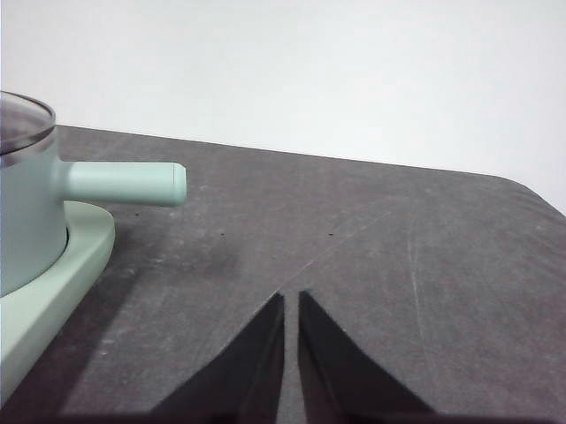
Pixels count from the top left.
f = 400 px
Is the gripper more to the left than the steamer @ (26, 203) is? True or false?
false
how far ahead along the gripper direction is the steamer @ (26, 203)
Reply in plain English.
For the fingertips to be even with the steamer @ (26, 203), the arm must advance 4.7 inches.
